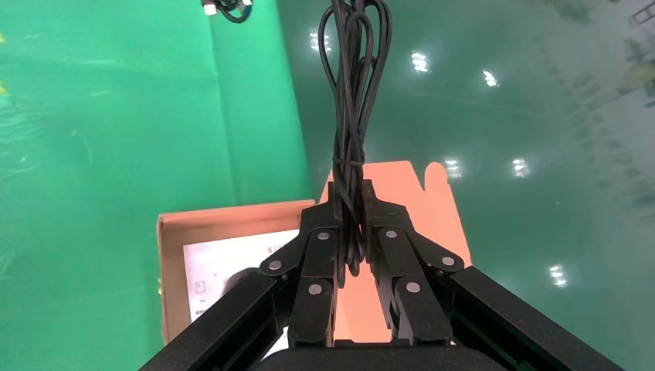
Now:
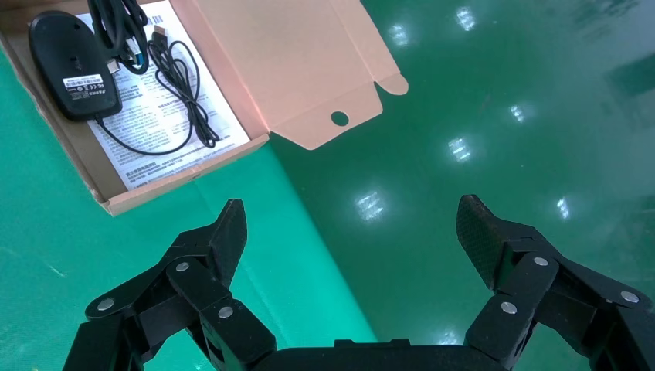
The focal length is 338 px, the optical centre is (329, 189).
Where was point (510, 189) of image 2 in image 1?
out of view
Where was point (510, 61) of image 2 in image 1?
[597, 316]
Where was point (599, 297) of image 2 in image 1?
on the gripper
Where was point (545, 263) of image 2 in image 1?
on the gripper
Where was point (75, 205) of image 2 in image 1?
out of view
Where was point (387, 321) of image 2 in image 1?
out of view
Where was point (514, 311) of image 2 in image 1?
on the gripper
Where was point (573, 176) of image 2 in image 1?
out of view
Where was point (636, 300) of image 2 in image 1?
on the gripper
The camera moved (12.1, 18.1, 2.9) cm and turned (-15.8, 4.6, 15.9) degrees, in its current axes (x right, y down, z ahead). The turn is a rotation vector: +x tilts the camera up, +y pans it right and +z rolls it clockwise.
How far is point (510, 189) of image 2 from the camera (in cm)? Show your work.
Same point in image 1: out of view, so can't triangulate
Depth ≈ 62.2 cm
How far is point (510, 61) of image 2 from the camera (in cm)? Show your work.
Same point in image 1: (597, 316)
Lens distortion: small
With the camera's turn undone = (597, 316) rotated by (15.8, -4.6, -15.9) degrees = (558, 148)
Parallax in y = 148 − 61 = 87 px
Pixels from centre = 148 − 189 = -41 px
Depth = (focal length × move down − pixels from centre × move ahead) ÷ parallax = (338 × 18.1 − (-41) × 2.9) ÷ 87 = (6117.8 − (-118.9)) ÷ 87 = 6236.7 ÷ 87 = 71.7 cm
